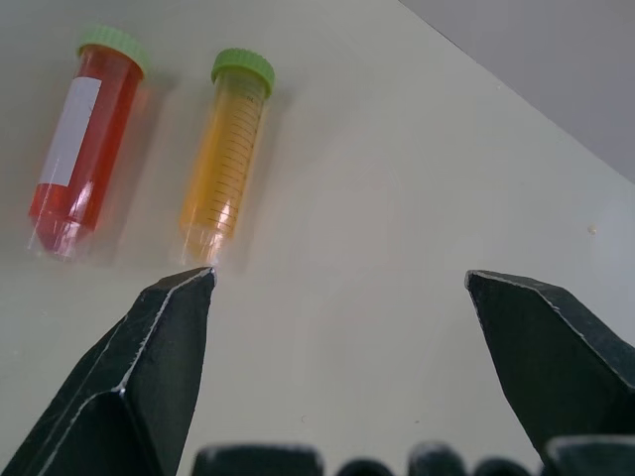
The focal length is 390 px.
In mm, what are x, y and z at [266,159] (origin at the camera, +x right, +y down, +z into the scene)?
(-28, -47, 236)

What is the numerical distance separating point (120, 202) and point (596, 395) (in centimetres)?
21.5

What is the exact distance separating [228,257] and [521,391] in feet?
0.538

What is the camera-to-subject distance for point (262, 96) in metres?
0.223

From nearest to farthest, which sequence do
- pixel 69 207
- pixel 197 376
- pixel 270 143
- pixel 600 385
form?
pixel 600 385
pixel 197 376
pixel 69 207
pixel 270 143

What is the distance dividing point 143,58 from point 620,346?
0.765 feet

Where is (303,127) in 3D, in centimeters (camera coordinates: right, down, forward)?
(-0.6, -7.0, 24.7)

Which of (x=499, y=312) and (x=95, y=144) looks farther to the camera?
(x=95, y=144)

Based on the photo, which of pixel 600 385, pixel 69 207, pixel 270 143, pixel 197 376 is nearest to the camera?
pixel 600 385

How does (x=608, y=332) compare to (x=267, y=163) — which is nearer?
(x=608, y=332)

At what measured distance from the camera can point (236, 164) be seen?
209 mm

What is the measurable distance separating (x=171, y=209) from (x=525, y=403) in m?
0.189

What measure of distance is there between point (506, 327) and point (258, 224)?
0.160 m

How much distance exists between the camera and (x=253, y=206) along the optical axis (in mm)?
227

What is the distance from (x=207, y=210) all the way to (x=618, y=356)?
0.177 metres

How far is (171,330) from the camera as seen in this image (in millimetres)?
71

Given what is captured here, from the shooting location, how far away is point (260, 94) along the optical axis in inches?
8.72

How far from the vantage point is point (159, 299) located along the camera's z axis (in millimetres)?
73

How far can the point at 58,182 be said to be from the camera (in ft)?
0.601

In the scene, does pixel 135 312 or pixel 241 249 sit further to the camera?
pixel 241 249

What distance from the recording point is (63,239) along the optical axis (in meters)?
0.192

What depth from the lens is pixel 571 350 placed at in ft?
0.216

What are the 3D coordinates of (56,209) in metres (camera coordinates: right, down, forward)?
(-0.122, -0.013, 0.184)
